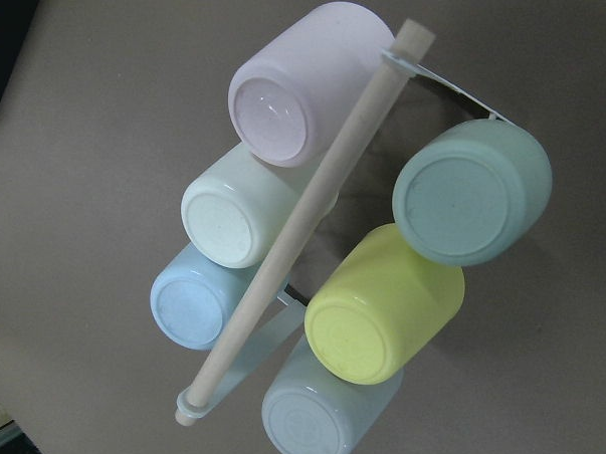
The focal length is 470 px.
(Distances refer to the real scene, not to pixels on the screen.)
I want to know how far pixel (576, 100) is from pixel (425, 15). No need to be exact.
~5in
What's the distance to pixel (425, 15) from the camera position? No need to be exact.
~13in
How far does the camera sit from pixel (576, 100)? No need to be exact.
~12in
Distance between pixel (290, 279) and pixel (218, 76) please
No need to be exact.
~8in
How far are pixel (561, 150) and pixel (153, 225) from each other? No need to be exact.
~15in
40in: is pixel (290, 279) farther than that from the camera?
no
